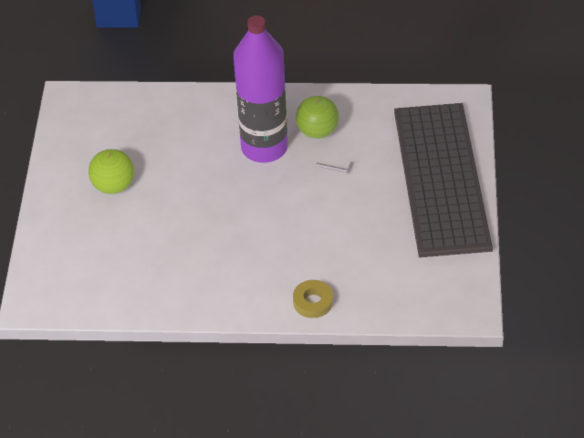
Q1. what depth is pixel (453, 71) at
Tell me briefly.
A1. Pixel (453, 71) lies at roughly 4.32 metres from the camera.

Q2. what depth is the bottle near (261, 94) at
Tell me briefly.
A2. The bottle near (261, 94) lies at roughly 2.97 metres from the camera.

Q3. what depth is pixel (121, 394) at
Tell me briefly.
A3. Pixel (121, 394) lies at roughly 3.70 metres from the camera.

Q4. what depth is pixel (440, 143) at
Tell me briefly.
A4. Pixel (440, 143) lies at roughly 3.10 metres from the camera.

